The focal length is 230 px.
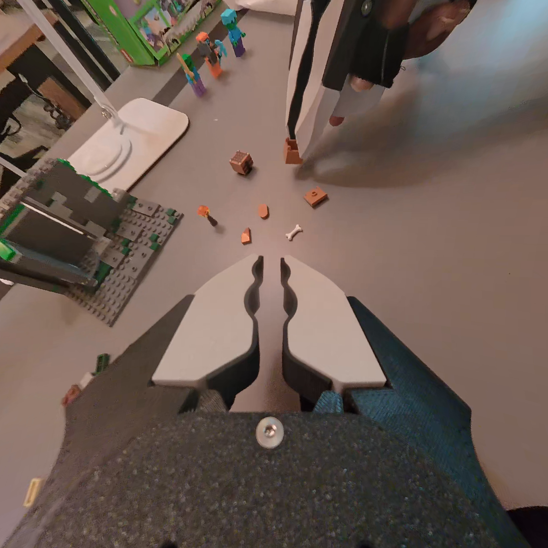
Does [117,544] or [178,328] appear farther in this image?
[178,328]

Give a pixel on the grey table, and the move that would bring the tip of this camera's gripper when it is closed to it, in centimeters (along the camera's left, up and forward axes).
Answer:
(415, 267), offset (-9.9, -0.4, 1.5)

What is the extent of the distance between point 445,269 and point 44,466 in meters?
0.330

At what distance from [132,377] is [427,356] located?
0.152 m

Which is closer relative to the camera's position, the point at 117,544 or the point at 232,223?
the point at 117,544

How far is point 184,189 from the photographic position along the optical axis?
0.257 m

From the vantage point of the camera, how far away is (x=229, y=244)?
211mm

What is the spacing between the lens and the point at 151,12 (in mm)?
354

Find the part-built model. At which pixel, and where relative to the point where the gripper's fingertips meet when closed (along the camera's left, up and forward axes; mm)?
(74, 222), offset (197, 42, 85)

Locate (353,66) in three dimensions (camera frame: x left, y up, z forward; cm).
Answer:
(-5.0, 13.1, 14.4)

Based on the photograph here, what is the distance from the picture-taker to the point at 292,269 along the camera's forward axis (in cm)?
11.2

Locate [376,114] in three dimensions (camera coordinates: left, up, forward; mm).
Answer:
(-97, 152, 220)

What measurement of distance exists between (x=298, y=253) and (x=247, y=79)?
0.270 meters

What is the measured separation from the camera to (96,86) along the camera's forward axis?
11.78 inches

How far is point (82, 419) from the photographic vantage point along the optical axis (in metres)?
0.054

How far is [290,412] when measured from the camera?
147 millimetres

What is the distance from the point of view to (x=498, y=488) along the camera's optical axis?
0.110 meters

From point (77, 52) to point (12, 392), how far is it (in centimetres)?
195.3

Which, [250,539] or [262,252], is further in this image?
[262,252]
